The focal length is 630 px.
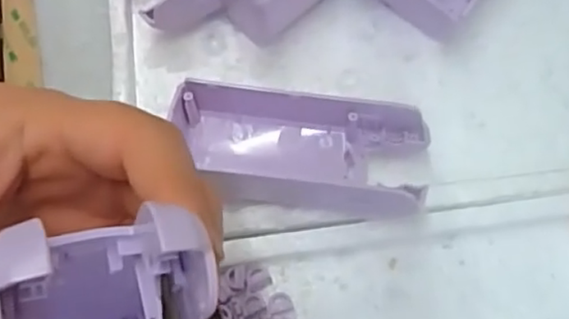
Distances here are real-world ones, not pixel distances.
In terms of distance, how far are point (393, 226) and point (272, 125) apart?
0.235ft

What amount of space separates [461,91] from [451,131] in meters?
0.02

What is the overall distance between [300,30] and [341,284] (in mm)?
121

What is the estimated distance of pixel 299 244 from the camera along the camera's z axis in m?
0.27

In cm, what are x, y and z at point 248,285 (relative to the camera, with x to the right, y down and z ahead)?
(-1.5, 5.4, 27.1)

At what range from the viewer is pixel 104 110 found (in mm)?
179

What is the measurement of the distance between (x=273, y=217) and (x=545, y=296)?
4.78 inches

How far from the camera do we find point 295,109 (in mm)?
278

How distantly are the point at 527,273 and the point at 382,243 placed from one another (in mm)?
64

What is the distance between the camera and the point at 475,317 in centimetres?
26.5

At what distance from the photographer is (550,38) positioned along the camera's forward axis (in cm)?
30.0

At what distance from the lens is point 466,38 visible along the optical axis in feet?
0.99

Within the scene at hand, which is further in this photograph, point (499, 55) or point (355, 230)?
point (499, 55)

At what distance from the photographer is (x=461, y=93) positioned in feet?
0.96

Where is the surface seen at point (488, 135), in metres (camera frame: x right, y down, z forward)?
(0.094, -0.011, 0.288)

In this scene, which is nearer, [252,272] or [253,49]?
[252,272]

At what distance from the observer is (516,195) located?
0.27 m

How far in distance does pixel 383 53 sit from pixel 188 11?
0.09 m

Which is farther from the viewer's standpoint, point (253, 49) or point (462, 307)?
point (253, 49)

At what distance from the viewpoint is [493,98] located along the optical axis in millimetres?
292

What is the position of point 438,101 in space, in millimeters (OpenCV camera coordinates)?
(72, -27, 293)
